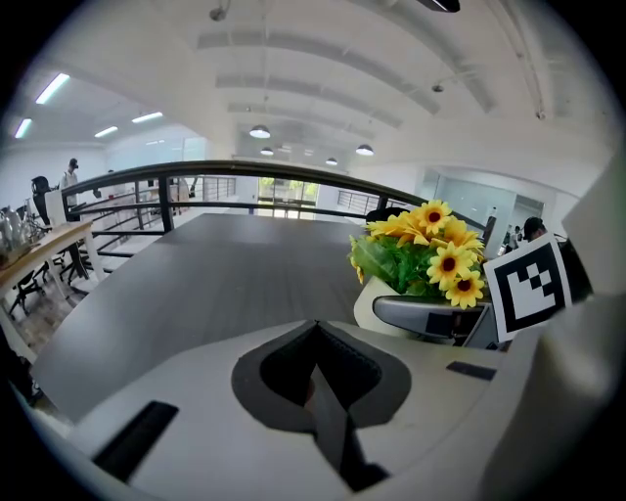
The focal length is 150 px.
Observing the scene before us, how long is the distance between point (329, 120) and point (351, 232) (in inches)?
213.56

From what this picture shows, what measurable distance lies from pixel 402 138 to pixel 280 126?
4.28 m

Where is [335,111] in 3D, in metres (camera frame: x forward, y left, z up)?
(3.539, -0.592, 4.212)

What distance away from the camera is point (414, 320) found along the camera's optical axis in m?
0.11

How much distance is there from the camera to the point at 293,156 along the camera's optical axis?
19.329ft

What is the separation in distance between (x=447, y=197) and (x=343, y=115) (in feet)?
14.30

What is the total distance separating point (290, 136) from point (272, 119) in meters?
1.07

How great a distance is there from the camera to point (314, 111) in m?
3.63

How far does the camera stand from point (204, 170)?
0.61 meters

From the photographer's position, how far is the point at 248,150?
537.4cm

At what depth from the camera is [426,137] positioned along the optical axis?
9.592 ft

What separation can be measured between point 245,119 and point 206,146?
66.50 inches

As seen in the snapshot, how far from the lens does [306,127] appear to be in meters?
4.57

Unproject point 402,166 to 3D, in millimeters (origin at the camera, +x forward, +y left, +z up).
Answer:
(3981, -2772, 2616)

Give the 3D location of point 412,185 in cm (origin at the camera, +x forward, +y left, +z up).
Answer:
(377.4, -288.7, 189.3)

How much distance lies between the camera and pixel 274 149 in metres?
5.48

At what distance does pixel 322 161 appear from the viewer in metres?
6.33
